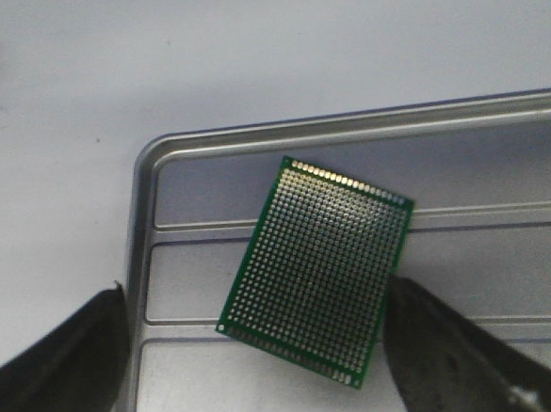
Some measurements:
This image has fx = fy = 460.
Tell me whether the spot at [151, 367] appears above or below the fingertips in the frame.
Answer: below
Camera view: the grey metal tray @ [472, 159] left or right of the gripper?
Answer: right
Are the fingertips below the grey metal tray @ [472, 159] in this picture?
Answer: yes
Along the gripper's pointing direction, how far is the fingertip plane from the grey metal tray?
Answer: approx. 10.1 cm
